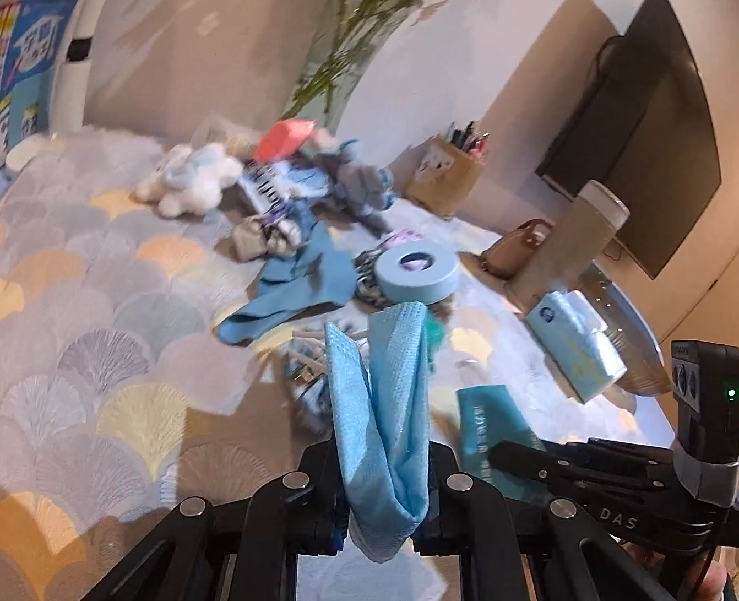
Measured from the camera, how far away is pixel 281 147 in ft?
0.88

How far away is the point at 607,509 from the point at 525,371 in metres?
0.21

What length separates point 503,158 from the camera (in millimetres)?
576

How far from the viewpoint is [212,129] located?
260 mm

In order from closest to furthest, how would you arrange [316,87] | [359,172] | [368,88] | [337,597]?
[337,597] < [359,172] < [316,87] < [368,88]

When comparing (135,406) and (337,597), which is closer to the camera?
(337,597)

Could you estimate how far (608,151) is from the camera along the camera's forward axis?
19.33 inches

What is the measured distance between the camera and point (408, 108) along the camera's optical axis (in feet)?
1.51

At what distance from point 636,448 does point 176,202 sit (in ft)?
1.31

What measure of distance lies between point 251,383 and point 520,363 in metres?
0.26

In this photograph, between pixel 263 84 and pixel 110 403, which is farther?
pixel 263 84

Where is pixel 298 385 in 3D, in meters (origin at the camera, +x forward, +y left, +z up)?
(0.187, 0.041, -0.048)

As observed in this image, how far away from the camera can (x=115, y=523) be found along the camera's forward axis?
0.09 meters

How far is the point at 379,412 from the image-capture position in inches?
3.42

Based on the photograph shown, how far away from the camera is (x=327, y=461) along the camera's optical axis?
0.08 m

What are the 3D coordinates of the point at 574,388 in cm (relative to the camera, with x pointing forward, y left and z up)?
(32.6, -23.4, -9.6)

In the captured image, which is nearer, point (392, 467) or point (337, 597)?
point (392, 467)

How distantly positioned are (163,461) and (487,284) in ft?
1.28

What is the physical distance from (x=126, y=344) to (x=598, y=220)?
457 mm

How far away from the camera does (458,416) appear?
224mm

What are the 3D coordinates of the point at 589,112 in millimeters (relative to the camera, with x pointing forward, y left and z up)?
(422, -368, 330)

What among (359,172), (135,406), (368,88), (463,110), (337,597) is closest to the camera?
(337,597)

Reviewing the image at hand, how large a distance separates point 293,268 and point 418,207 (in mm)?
305
